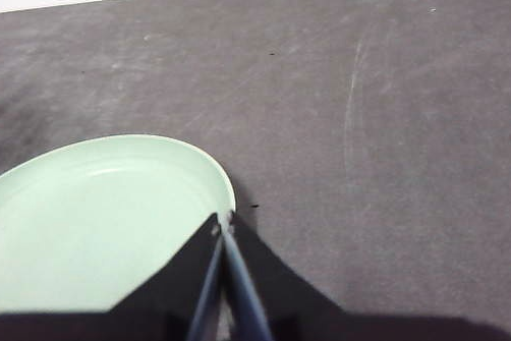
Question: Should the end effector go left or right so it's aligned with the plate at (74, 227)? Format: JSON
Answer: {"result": "left"}

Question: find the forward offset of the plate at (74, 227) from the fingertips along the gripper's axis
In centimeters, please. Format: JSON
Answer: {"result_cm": 15.6}

